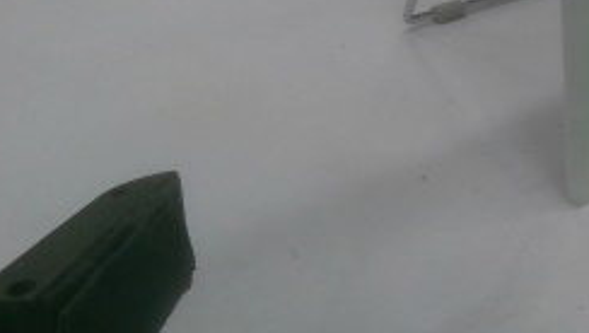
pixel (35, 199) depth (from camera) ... 22.3 cm
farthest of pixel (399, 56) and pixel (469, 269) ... Pixel (399, 56)
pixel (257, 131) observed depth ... 23.9 cm
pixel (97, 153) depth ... 23.9 cm
